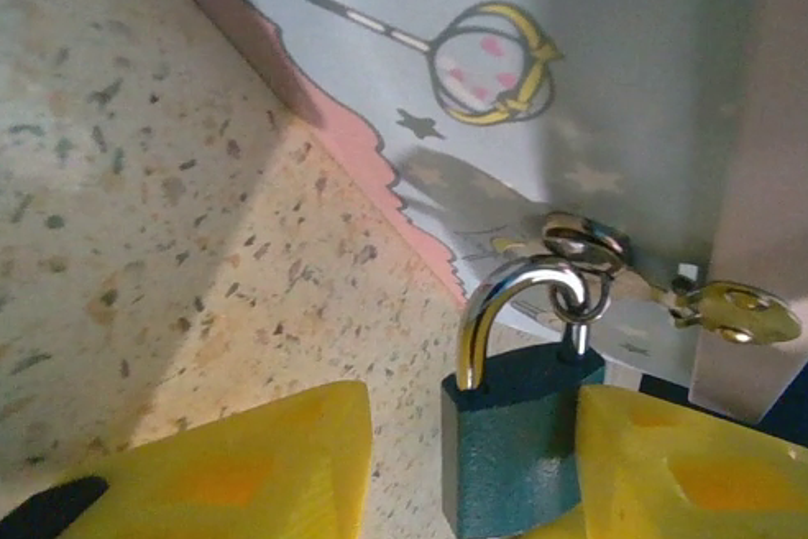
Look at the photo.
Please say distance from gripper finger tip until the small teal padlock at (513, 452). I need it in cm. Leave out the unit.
0.8

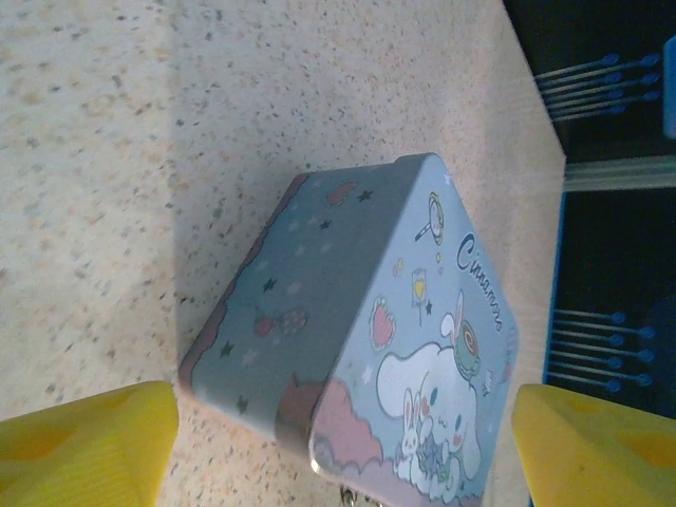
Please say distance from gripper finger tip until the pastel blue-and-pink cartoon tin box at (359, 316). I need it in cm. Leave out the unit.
4.3

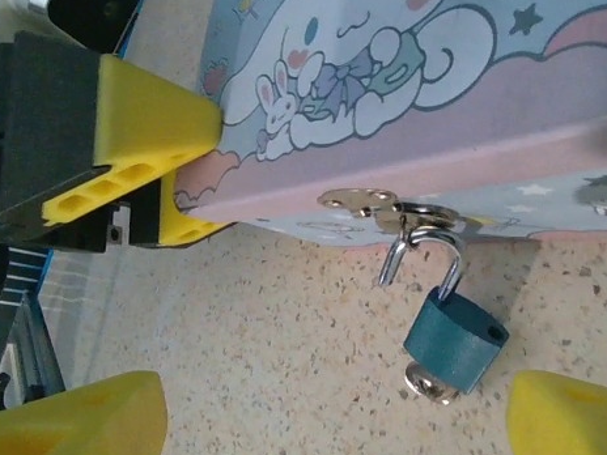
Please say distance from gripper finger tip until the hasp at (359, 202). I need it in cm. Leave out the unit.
4.7

